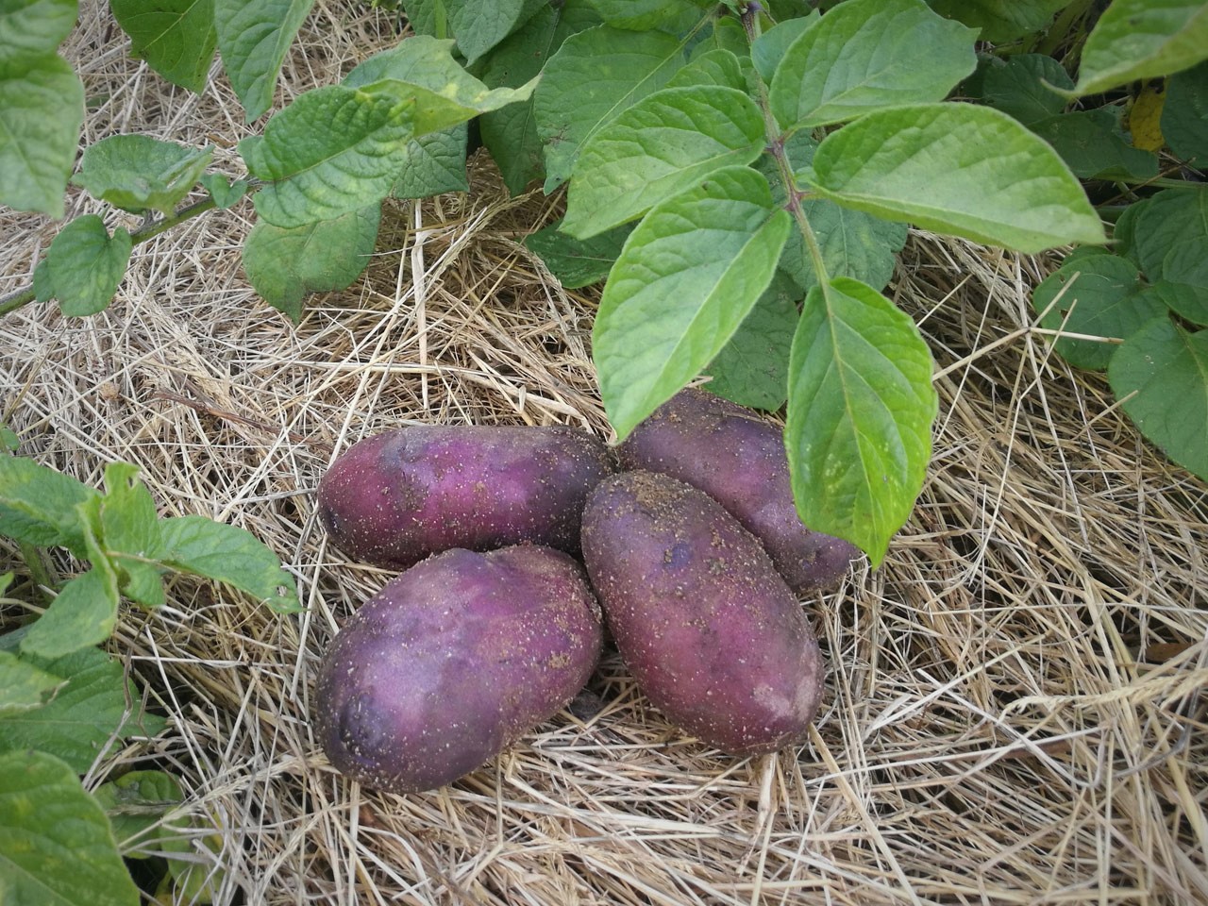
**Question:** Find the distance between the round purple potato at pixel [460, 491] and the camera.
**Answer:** 41.2 cm

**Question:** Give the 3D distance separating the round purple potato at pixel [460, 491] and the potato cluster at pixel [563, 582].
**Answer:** 4.8 cm

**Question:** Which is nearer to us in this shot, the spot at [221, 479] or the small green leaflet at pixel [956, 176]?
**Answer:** The small green leaflet at pixel [956, 176]

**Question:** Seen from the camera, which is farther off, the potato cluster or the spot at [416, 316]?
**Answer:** The spot at [416, 316]

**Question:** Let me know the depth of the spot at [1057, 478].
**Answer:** 44.4 cm

